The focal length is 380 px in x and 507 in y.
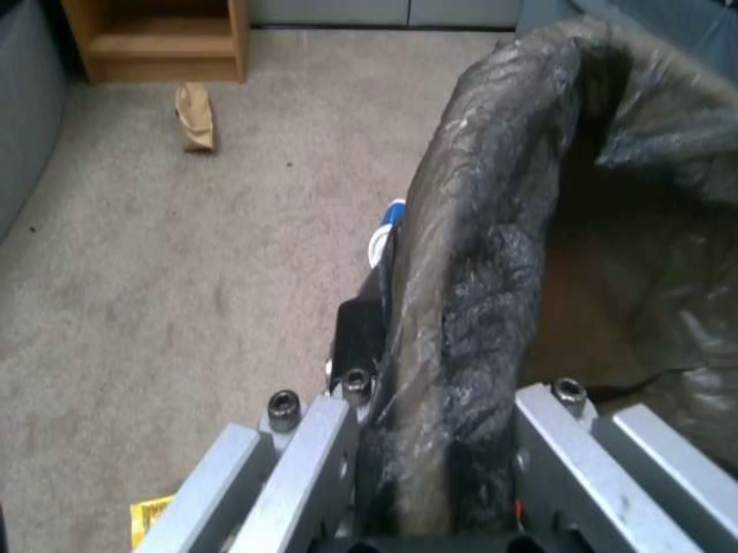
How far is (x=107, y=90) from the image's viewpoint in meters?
1.042

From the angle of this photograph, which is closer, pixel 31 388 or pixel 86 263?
pixel 31 388

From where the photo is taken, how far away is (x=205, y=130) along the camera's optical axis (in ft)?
3.055

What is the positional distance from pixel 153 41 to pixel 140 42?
3.4 centimetres

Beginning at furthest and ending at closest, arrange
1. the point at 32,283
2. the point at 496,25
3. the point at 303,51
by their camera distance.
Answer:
the point at 496,25 → the point at 303,51 → the point at 32,283

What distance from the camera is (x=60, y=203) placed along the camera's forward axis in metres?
0.794

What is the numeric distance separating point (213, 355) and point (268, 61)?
888 millimetres

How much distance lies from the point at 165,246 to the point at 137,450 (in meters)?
0.331

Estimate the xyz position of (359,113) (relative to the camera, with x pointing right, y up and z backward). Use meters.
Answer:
(-0.035, 0.364, -1.111)

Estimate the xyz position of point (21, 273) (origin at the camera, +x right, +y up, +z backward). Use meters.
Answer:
(-0.630, 0.010, -0.683)

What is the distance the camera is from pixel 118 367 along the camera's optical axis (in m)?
0.605

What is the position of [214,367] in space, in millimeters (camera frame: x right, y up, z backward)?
(-254, -105, -619)

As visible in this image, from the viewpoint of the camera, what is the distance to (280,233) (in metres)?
0.805

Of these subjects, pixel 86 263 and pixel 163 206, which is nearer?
pixel 86 263

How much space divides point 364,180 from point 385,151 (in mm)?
117

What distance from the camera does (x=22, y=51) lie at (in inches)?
31.32

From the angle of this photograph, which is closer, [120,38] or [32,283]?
[32,283]

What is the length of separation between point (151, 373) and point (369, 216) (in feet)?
1.588

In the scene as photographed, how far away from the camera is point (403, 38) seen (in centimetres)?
146.1

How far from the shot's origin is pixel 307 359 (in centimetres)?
63.8

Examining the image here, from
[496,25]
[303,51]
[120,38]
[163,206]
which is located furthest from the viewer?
[496,25]

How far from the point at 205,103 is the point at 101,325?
523mm

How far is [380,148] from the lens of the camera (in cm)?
102.1
